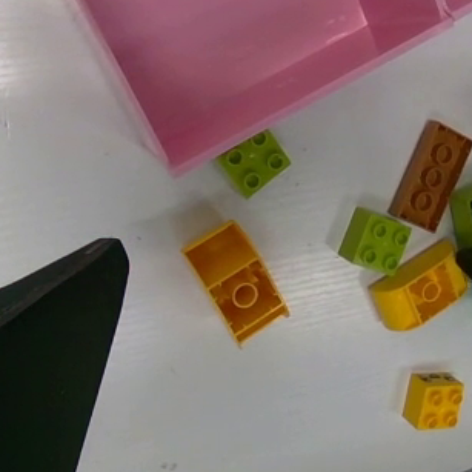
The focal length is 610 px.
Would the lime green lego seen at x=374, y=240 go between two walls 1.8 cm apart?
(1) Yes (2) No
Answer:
2
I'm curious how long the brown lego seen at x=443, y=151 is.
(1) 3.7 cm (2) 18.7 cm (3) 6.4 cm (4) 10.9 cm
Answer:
3
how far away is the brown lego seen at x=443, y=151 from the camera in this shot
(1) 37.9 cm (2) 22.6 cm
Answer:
1
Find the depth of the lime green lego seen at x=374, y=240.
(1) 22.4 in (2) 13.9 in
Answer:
2
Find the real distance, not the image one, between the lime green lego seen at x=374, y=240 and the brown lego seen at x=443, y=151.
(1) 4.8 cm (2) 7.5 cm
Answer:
2
